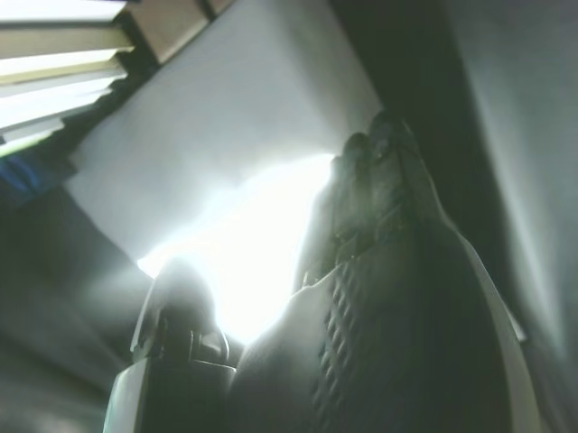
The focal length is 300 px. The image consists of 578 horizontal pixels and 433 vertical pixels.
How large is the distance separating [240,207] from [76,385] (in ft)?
2.130

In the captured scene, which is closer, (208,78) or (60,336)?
(208,78)

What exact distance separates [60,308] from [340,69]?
770 millimetres

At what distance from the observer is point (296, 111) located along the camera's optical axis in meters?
0.367

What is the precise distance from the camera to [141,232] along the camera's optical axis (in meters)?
0.555

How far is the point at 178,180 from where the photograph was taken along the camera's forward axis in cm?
46.7

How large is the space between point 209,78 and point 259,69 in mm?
70

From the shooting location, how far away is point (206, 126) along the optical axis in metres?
0.407

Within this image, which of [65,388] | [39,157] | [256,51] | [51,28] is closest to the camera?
[51,28]

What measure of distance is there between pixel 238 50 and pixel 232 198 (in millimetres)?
197

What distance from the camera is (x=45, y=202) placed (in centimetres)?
58.6

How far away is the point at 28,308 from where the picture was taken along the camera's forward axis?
610 millimetres

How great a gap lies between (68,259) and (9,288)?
0.373ft

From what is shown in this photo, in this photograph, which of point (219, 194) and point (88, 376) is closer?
point (219, 194)

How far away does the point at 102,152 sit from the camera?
486mm

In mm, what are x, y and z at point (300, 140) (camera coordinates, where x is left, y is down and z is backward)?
(12, -116, -383)

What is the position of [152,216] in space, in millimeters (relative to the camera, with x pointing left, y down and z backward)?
(277, -23, -525)

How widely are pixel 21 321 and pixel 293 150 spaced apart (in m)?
0.680

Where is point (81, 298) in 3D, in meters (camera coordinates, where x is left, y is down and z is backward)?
(0.549, 0.164, -0.711)

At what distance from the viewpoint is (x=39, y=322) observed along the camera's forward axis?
0.627 metres

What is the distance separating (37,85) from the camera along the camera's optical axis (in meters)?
0.219

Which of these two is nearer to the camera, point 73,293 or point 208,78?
point 208,78

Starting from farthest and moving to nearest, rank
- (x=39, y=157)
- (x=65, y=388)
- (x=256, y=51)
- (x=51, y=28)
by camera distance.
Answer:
1. (x=65, y=388)
2. (x=39, y=157)
3. (x=256, y=51)
4. (x=51, y=28)
